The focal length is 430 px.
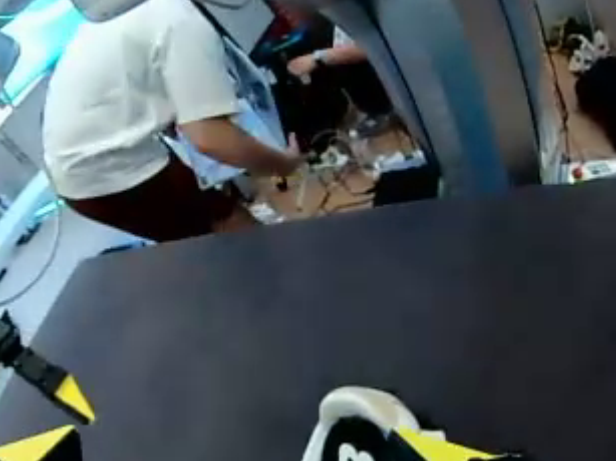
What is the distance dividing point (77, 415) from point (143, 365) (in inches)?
12.55

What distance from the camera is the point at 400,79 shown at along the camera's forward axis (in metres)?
0.787

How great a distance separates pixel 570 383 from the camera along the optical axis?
29.6cm

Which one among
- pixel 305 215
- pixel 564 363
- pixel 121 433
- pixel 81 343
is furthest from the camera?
pixel 305 215

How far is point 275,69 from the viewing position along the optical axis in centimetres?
215.2

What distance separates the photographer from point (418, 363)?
385 millimetres

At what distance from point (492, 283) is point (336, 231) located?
236mm

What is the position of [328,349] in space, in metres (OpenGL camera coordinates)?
(0.024, -0.128, -0.448)

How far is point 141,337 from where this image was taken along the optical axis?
0.617m

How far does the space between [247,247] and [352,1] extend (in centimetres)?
45.3

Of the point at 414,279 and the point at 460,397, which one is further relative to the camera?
the point at 414,279

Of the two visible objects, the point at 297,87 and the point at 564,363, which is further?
the point at 297,87

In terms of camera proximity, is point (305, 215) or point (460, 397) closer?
point (460, 397)

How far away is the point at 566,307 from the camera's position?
34.5cm

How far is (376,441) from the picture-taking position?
0.259 meters

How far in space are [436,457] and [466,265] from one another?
0.386 m

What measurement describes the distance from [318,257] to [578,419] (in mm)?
377

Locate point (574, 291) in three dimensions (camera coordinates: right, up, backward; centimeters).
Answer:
(26.2, -5.0, -35.1)

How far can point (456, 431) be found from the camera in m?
0.318

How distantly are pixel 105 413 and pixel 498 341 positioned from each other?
1.737ft

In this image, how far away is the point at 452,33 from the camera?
60.5cm

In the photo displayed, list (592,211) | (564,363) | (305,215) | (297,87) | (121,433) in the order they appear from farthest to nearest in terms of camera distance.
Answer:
(297,87), (305,215), (121,433), (592,211), (564,363)

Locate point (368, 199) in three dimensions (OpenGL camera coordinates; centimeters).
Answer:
(26.4, 13.7, -184.3)
